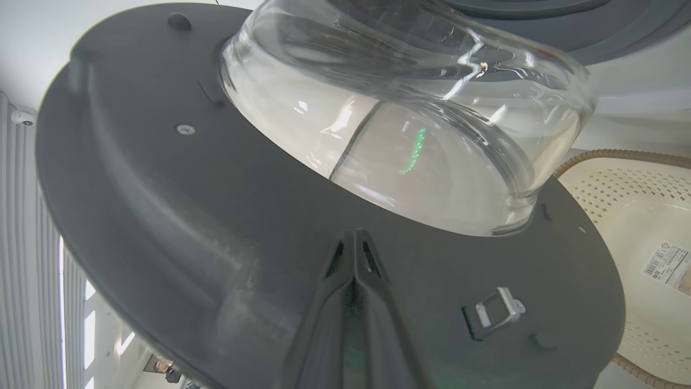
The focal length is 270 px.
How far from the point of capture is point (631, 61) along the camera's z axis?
22.6 centimetres

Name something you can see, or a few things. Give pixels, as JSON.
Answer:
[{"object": "small metal catch", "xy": [496, 307]}]

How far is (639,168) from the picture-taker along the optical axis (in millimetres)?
346

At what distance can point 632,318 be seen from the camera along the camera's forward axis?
0.357 m

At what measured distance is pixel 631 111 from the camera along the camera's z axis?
0.927ft

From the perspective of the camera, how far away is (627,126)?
0.313m

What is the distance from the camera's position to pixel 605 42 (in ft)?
0.788
